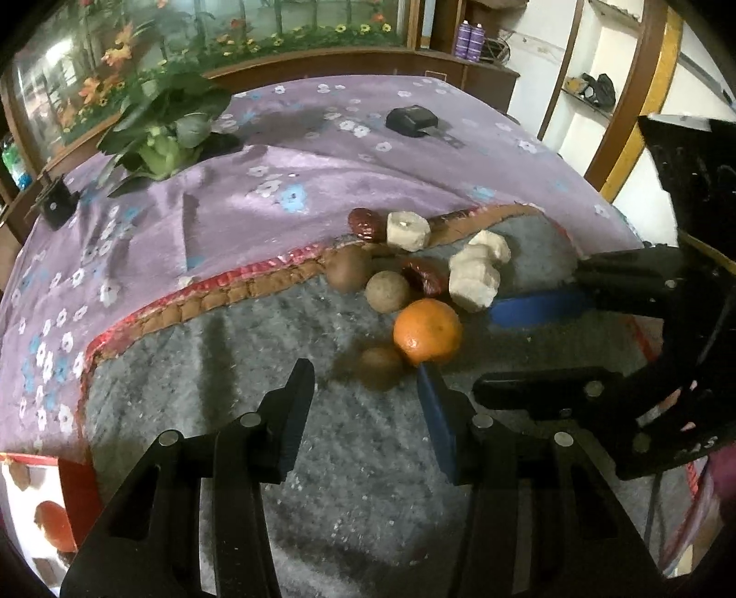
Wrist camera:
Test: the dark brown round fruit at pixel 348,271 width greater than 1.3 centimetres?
Yes.
